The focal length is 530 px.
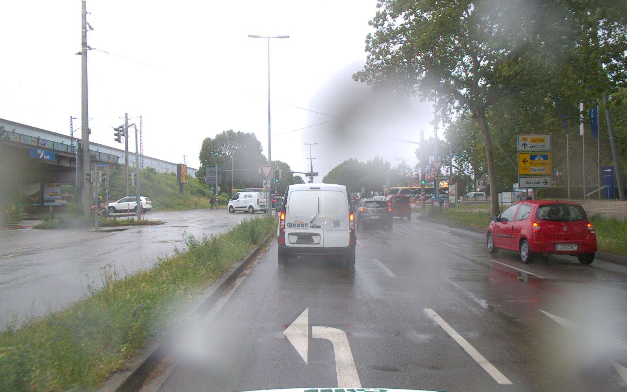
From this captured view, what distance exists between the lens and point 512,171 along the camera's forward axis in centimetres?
2300

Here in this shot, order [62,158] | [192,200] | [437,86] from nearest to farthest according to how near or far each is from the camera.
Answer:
[437,86]
[62,158]
[192,200]

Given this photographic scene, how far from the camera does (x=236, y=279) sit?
9353mm

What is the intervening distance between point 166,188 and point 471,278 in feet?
190

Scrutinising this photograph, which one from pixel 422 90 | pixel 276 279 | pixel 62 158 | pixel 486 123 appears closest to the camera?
pixel 276 279

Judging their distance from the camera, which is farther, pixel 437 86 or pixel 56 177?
pixel 56 177

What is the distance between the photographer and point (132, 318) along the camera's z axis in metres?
4.88

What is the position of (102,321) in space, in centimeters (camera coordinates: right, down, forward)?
(-202, 115, 493)

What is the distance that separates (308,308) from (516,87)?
20.3 m

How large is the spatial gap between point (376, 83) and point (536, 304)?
2210cm

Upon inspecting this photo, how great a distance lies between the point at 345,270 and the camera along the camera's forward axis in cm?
1102

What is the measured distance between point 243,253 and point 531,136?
16299 millimetres

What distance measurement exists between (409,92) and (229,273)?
23830 mm

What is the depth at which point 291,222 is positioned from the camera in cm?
1104

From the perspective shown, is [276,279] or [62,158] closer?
[276,279]

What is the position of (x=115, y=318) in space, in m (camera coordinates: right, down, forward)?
(-1.90, 1.12, 4.94)

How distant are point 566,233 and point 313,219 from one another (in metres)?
5.82

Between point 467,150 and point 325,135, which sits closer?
point 325,135

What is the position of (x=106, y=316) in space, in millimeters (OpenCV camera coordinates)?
(-1990, 1108, 4946)

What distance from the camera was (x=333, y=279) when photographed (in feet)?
35.8

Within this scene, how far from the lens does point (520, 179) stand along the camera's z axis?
2283cm

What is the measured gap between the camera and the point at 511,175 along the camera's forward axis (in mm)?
23380

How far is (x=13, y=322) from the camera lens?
14.6ft
